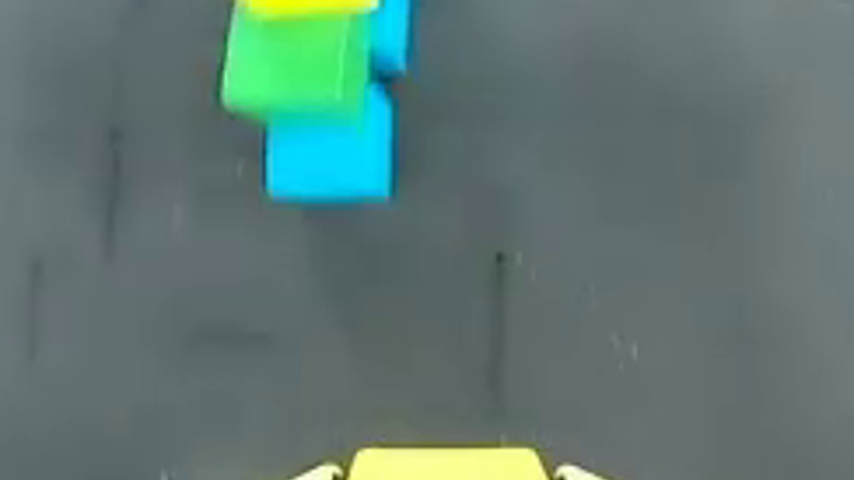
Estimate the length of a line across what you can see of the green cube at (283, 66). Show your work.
Real size ≈ 3.4 cm
Edge pixels: (226, 63), (366, 71)
Apparent size = √((366 - 226)² + (71 - 63)²) = 140 px
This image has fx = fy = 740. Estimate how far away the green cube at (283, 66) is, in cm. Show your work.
Distance = focal length · real size / apparent size = 740 · 3.4 / 140 = 18.0 cm
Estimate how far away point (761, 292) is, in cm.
21.2
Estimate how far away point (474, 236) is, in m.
0.222
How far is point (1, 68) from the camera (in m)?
0.244
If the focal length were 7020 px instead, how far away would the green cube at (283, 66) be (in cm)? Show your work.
Distance = focal length · real size / apparent size = 7020 · 3.4 / 140 = 170.5 cm
